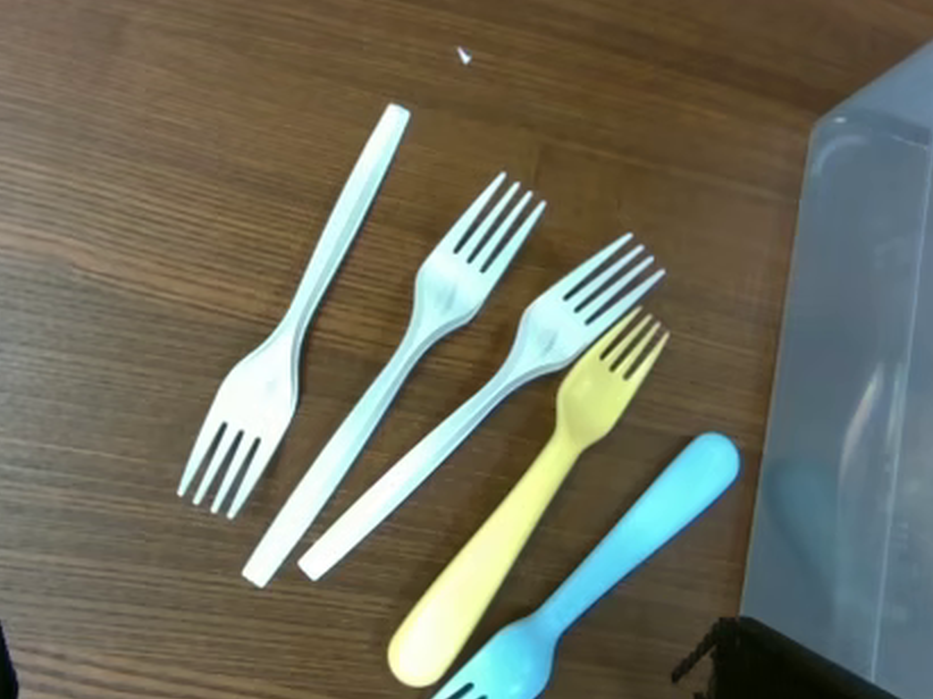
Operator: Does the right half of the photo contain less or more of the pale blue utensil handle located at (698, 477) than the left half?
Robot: More.
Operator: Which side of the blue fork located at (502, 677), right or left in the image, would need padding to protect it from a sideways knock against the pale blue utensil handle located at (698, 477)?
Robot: Right.
